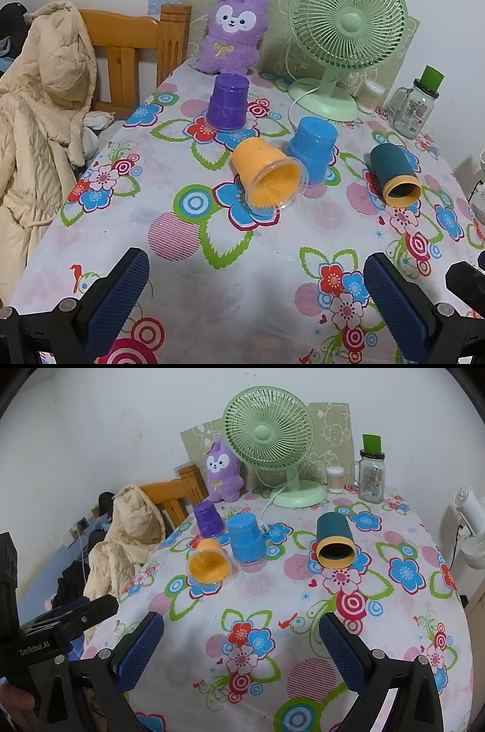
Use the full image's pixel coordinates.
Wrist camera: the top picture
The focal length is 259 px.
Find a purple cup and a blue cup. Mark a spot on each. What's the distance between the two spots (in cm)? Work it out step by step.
Purple cup: pixel (227, 102), depth ~ 37.7 cm
Blue cup: pixel (314, 148), depth ~ 32.7 cm
Difference in the image plane ~ 14.0 cm
Depth difference = 37.7 - 32.7 = 5.0 cm
Straight-line distance = sqrt(difference in the image plane**2 + depth difference**2) = sqrt(14.0**2 + 5.0**2) = 14.9 cm
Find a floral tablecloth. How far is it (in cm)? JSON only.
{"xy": [209, 273], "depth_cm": 24.0}
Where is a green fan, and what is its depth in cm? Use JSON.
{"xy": [342, 30], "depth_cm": 36.5}
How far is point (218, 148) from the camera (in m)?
0.38
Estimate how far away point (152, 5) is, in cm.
52.4
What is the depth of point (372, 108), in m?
0.60
